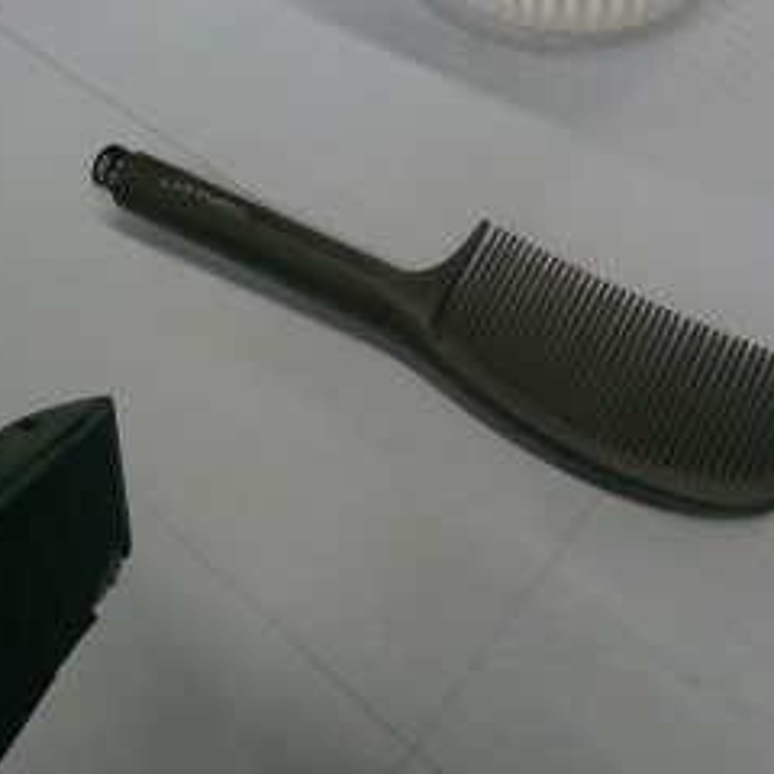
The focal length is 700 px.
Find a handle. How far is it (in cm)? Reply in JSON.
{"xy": [340, 275], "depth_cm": 19.5}
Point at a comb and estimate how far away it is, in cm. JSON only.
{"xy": [682, 414], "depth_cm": 18.1}
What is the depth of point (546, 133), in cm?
22.0
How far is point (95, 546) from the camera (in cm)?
8.3
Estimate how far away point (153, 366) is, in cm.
20.7
